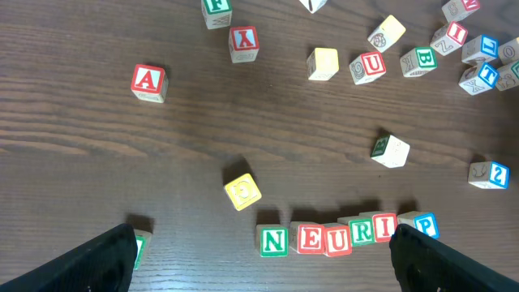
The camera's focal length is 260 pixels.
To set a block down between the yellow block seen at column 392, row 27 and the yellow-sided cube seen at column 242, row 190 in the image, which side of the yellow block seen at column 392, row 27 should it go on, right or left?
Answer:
Left
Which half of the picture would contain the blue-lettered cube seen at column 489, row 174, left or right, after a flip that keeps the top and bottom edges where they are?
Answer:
Left
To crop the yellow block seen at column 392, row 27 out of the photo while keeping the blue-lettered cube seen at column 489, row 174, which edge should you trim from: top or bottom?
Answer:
Top
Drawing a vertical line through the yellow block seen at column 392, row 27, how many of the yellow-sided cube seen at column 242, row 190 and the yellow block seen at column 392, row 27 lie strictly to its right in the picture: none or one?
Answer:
None
